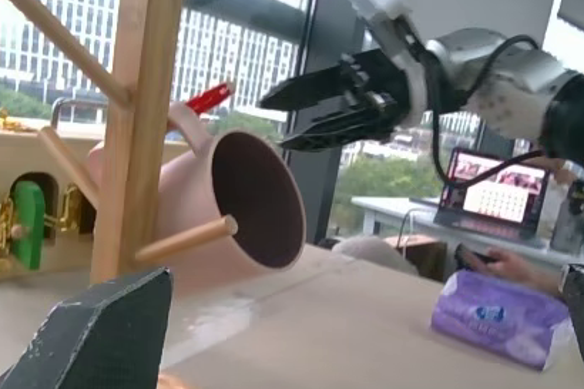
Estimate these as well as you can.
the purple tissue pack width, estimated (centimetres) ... 11.3
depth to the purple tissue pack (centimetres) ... 55.4
